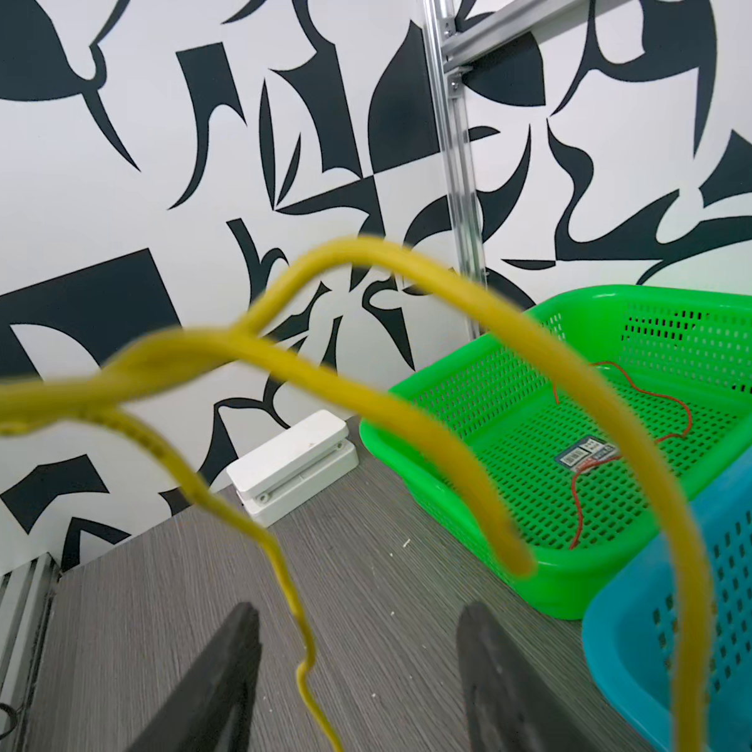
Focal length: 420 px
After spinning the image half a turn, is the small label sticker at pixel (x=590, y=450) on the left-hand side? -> yes
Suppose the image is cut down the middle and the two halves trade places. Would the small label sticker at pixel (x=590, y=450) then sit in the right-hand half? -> no
